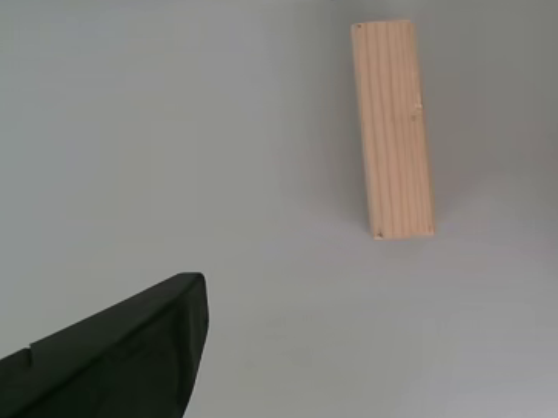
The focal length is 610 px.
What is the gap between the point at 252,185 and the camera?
16.15 inches

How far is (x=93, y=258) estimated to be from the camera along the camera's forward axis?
427mm

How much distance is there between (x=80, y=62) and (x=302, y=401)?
0.888 feet

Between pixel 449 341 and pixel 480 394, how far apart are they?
0.040 meters

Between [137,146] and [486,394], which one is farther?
[137,146]

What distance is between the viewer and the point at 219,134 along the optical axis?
1.358ft

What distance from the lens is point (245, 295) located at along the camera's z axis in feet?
1.347

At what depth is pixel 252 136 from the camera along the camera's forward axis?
410mm

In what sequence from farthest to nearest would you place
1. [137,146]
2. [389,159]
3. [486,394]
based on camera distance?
[137,146] > [486,394] > [389,159]

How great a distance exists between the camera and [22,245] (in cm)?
43.4

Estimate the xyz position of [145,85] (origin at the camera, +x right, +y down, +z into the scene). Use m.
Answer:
(-0.088, -0.083, 0.422)

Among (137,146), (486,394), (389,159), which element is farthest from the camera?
(137,146)

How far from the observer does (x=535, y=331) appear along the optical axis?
15.01 inches

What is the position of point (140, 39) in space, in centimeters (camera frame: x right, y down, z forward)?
(-9.1, -11.4, 42.2)

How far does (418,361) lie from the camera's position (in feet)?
1.289

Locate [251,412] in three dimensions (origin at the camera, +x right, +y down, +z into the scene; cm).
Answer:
(-1.7, 13.4, 41.0)

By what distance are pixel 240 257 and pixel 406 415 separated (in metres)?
0.152

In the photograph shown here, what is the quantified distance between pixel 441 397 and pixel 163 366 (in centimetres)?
33.8

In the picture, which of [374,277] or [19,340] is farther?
[19,340]

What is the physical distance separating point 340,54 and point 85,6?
0.175 meters

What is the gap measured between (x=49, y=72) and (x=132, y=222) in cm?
11.5

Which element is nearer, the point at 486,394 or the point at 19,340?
the point at 486,394

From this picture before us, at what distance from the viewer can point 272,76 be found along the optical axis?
409 millimetres
